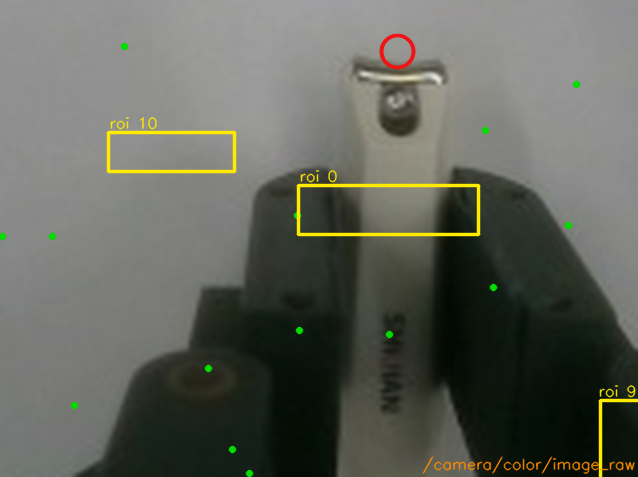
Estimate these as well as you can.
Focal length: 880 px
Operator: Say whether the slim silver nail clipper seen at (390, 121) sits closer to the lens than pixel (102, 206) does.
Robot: yes
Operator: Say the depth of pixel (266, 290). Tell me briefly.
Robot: Around 75 millimetres.
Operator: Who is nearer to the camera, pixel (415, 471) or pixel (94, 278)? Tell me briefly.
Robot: Pixel (415, 471), it seems.
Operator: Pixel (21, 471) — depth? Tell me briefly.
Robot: 123 millimetres or so.
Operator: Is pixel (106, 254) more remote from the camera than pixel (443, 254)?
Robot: yes
